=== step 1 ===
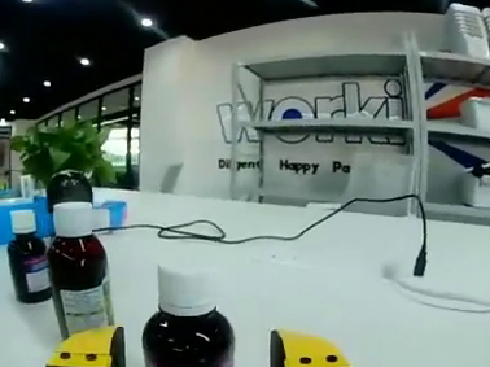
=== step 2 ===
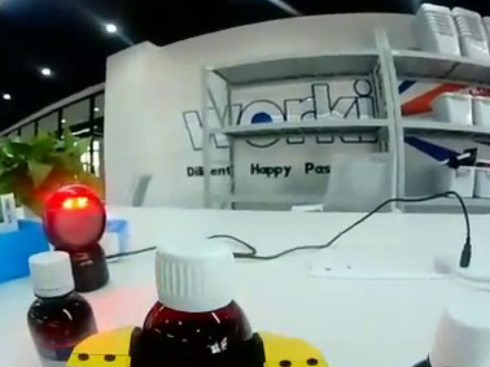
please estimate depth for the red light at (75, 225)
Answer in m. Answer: Around 0.29 m.
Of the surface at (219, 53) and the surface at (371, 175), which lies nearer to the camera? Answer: That would be the surface at (371, 175).
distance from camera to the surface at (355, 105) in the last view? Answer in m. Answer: About 2.38 m from the camera.
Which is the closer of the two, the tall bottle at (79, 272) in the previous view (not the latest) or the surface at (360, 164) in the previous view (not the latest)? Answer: It looks like the tall bottle at (79, 272) in the previous view (not the latest) is nearer.
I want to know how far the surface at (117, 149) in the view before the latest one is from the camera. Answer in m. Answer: Depth: 4.37 m.
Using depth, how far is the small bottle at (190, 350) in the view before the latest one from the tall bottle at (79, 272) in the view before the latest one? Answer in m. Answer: My estimate is 0.10 m.
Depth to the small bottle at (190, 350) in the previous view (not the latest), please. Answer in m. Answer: Roughly 0.10 m from the viewpoint.
